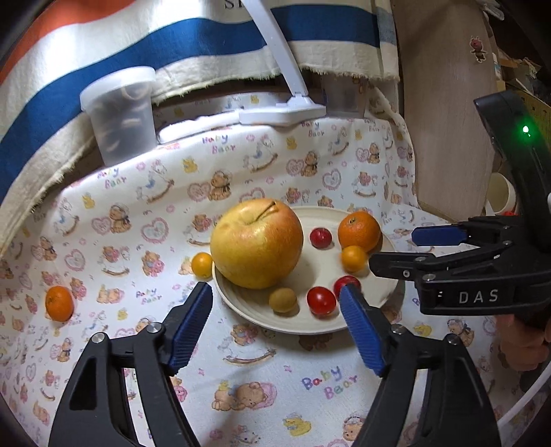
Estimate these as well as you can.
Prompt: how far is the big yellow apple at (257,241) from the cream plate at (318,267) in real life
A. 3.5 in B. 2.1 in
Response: A. 3.5 in

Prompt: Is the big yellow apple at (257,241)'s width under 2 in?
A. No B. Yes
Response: A. No

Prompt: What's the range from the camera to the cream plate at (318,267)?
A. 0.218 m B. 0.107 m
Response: A. 0.218 m

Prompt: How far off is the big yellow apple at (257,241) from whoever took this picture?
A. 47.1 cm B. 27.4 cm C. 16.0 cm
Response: C. 16.0 cm

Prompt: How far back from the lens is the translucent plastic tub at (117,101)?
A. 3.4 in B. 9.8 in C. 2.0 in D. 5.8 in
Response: D. 5.8 in

